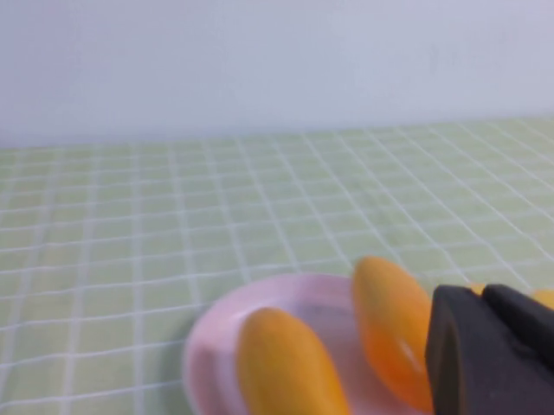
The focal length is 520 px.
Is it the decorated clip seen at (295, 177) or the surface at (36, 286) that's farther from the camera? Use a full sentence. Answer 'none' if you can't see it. none
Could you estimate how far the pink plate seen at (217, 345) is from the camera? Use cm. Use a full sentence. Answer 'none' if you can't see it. From where the picture was taken, the pink plate seen at (217, 345) is about 38.1 cm away.
